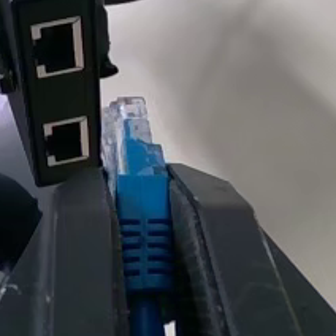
How far is the surface at <325, 32> from where the picture was taken?
=> 0.268 m from the camera.
I want to know how far the surface at <15, 31> is from the camera.
=> The camera is 0.134 m from the surface at <15, 31>.
How far away does the surface at <32, 51> sit from the point where this was shot?
=> Around 0.139 m.
Find the depth of the surface at <184, 110>.
=> Approximately 0.302 m.
what's the real distance the surface at <152, 161> to the surface at <15, 31>
=> 0.058 m or so.
What distance is the surface at <152, 161> from the camera at?
=> Depth: 0.096 m.
What is the depth value of the surface at <245, 319>?
=> The surface at <245, 319> sits about 0.065 m away.
